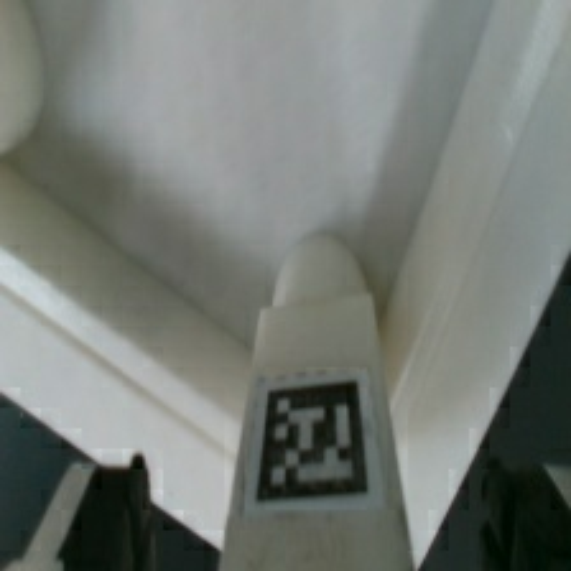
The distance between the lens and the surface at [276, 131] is 12.4 cm.
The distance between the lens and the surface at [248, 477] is 7.6 cm.
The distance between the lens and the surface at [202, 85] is 12.2 cm.
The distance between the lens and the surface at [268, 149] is 12.5 cm.
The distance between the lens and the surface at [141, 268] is 13.6 cm.
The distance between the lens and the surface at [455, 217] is 10.2 cm.
